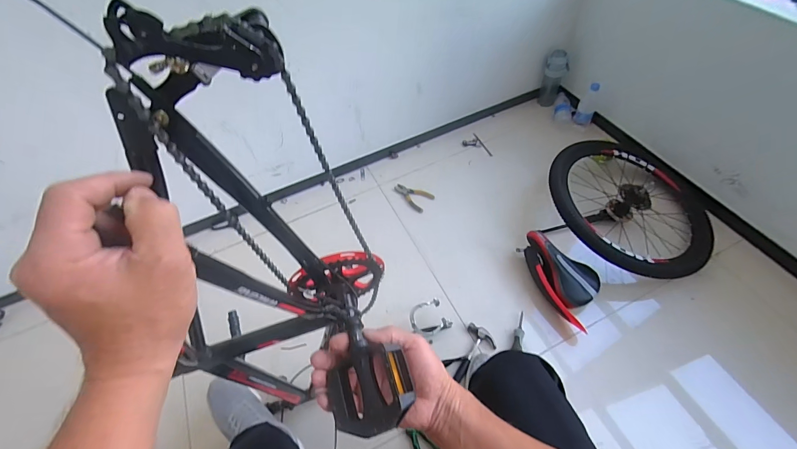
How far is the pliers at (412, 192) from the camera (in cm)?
134.8
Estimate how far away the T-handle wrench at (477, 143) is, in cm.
147.0
